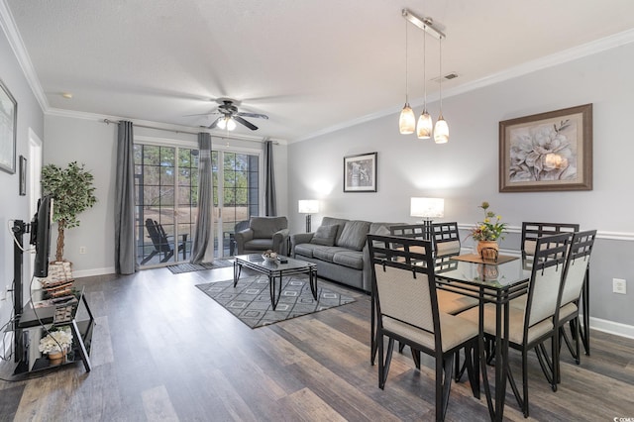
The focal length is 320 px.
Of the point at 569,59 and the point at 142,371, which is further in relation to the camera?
the point at 569,59

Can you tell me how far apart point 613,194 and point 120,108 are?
6.31 m

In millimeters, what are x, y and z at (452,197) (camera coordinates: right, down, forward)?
(1796, -178, 4207)

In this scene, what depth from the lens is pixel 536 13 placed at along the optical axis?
2482 millimetres

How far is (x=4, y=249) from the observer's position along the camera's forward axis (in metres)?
2.61

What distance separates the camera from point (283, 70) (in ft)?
11.6

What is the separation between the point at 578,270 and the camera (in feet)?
7.13

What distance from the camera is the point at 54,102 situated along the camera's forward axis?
15.3 feet

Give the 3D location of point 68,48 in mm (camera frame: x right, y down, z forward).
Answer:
(-2358, -1548, 3010)

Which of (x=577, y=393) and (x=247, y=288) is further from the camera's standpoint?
(x=247, y=288)

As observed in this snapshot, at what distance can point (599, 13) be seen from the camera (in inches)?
98.7

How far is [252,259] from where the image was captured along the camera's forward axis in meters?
4.52

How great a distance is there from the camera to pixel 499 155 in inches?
145

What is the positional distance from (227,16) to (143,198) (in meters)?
4.37

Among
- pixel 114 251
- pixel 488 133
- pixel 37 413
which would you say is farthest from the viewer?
pixel 114 251

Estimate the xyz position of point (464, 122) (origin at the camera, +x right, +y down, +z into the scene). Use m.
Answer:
(1.87, -1.13, 4.03)

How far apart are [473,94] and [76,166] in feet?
19.6

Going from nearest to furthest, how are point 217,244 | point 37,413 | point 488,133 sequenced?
point 37,413
point 488,133
point 217,244

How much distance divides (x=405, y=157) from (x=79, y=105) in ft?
16.4

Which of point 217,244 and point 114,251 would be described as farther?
point 217,244

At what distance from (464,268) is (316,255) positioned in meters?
3.02

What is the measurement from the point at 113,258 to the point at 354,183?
442 cm

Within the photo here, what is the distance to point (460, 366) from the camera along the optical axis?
94.8 inches
